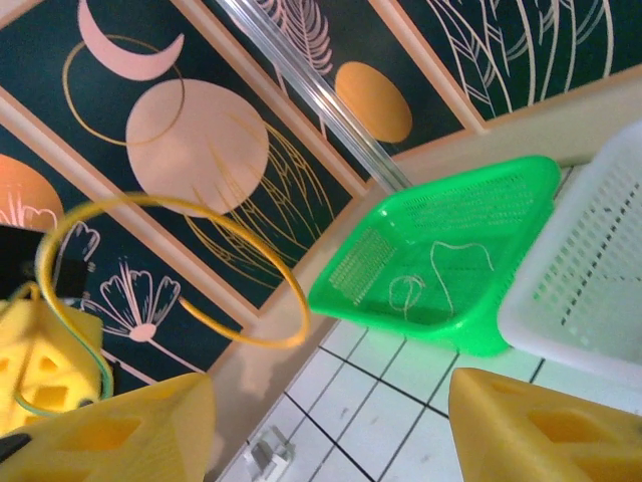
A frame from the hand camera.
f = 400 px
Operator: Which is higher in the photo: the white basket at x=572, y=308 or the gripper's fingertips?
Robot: The white basket at x=572, y=308
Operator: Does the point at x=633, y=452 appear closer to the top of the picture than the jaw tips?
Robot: No
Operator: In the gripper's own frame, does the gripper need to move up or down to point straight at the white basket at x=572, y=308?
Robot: Down
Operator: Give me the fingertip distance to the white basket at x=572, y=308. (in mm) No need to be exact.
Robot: Approximately 318 millimeters
